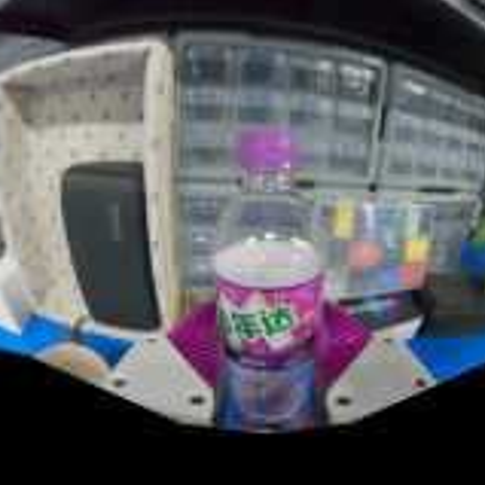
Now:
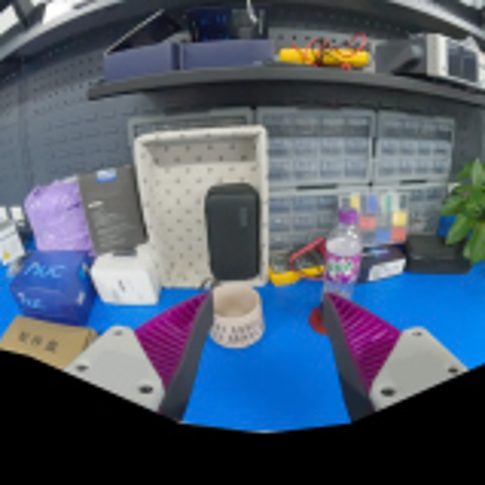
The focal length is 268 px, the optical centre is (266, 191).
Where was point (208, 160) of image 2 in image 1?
[89, 118]
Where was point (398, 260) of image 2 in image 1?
[411, 321]
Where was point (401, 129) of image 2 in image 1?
[425, 100]
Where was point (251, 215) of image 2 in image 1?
[131, 220]
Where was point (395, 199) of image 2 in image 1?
[412, 216]
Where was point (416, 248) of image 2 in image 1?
[439, 298]
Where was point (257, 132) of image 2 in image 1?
[145, 51]
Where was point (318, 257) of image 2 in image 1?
hidden
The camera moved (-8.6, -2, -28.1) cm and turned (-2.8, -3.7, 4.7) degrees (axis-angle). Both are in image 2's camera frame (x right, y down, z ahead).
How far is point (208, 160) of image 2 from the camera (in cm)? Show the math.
Same point in image 1: (89, 118)
Lens distortion: too large to triangulate
Depth ≈ 55.6 cm
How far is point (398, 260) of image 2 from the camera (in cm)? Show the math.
Same point in image 1: (411, 321)
Lens distortion: too large to triangulate
Depth ≈ 56.7 cm
